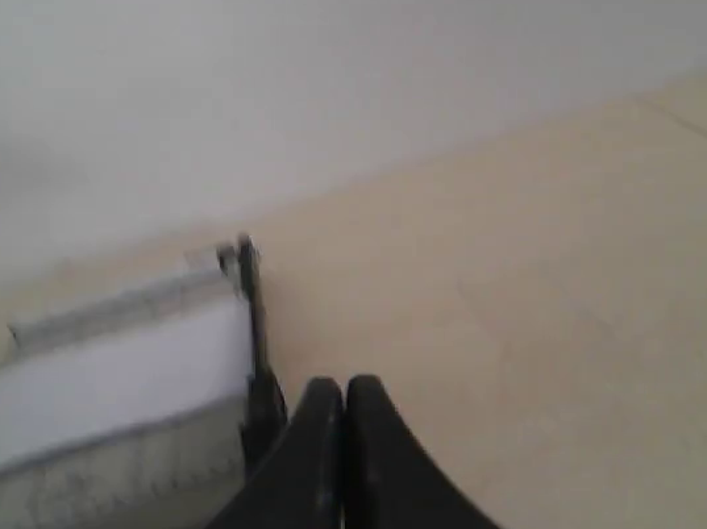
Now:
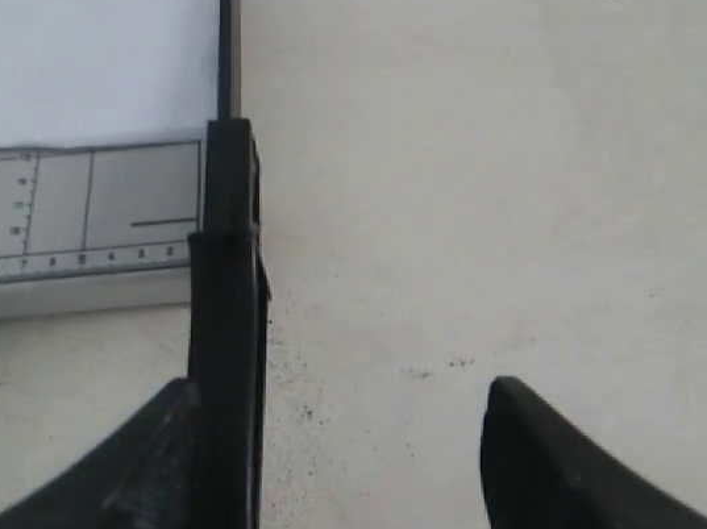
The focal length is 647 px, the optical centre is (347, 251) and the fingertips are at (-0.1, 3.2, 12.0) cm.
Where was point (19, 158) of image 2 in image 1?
[131, 439]
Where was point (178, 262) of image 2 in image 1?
[236, 464]
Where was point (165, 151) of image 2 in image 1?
[223, 408]
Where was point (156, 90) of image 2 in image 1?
[214, 375]
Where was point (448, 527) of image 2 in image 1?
out of view
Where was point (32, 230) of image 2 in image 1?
[140, 477]
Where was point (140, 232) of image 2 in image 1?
[209, 457]
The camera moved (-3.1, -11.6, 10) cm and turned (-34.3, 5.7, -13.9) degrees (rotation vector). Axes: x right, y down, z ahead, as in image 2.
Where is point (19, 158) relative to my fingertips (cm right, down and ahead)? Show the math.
Same point in image 1: (131, 439)
Lens distortion: small
Without the rotation = (131, 439) rotated by (34.3, -5.7, 13.9) degrees = (54, -30)
Disparity in y = -30 - 158 = -188 px
Pixels from centre = -30 - 251 = -281 px
Depth = (focal length · move down - pixels from centre · move ahead) / disparity = (647 · (-11.6) - (-281) · 10) / (-188) = (-7505.2 - (-2810)) / (-188) = -4695.2 / (-188) = 25.0 cm
Right of the camera ≈ -12.5 cm
Down from the camera ≈ -3.6 cm
Offset = (right, down, depth) - fingertips = (-12.5, -3.6, 25.0) - (-0.1, 3.2, 12.0) = (-12.4, -6.8, 13.0) cm
Between the fingers? no
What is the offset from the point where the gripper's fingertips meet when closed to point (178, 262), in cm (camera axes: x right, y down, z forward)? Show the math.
Same point in image 1: (236, 464)
Lens distortion: small
Without the rotation = (236, 464) rotated by (34.3, -5.7, 13.9) degrees = (166, 26)
Disparity in y = 26 - 262 = -236 px
Pixels from centre = 26 - 251 = -225 px
Depth = (focal length · move down - pixels from centre · move ahead) / disparity = (647 · (-11.6) - (-225) · 10) / (-236) = (-7505.2 - (-2250)) / (-236) = -5255.2 / (-236) = 22.3 cm
Right of the camera = (x - centre x) · depth / focal length = (178 - 347) · 22.3 / 647 = -5.8 cm
Down from the camera = (y - centre y) · depth / focal length = (262 - 251) · 22.3 / 647 = 0.4 cm
Offset = (right, down, depth) - fingertips = (-5.8, 0.4, 22.3) - (-0.1, 3.2, 12.0) = (-5.7, -2.8, 10.3) cm
Between the fingers? no
